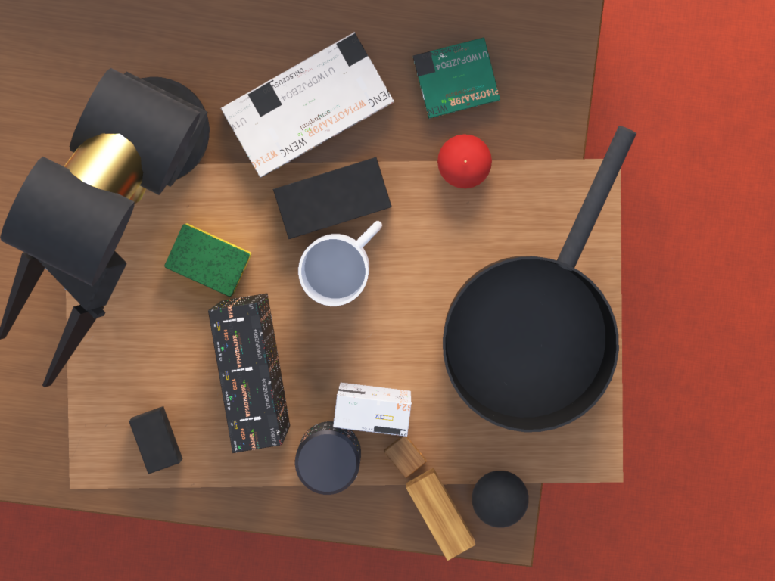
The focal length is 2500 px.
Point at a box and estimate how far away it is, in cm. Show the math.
Location: (372, 409)
Endpoints: (336, 404), (409, 413)
Apparent size = √((409 - 336)² + (413 - 404)²) = 74 px
Real size ≈ 8.2 cm
Depth = focal length · real size / apparent size = 2500 · 8.2 / 74 = 277.0 cm
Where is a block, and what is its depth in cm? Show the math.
Location: (405, 455)
Endpoints: (393, 441), (416, 469)
Apparent size = √((416 - 393)² + (469 - 441)²) = 36 px
Real size ≈ 4.2 cm
Depth = focal length · real size / apparent size = 2500 · 4.2 / 36 = 291.7 cm
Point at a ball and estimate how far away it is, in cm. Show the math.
Location: (500, 498)
Endpoints: (471, 498), (528, 498)
Apparent size = 528 - 471 = 57 px
Real size ≈ 6.6 cm
Depth = focal length · real size / apparent size = 2500 · 6.6 / 57 = 289.5 cm
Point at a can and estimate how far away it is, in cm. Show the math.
Location: (328, 458)
Endpoints: (312, 491), (342, 429)
Apparent size = √((342 - 312)² + (491 - 429)²) = 69 px
Real size ≈ 7.8 cm
Depth = focal length · real size / apparent size = 2500 · 7.8 / 69 = 282.6 cm
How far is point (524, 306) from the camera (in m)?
2.94
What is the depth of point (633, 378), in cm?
355.5
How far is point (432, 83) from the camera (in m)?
2.90
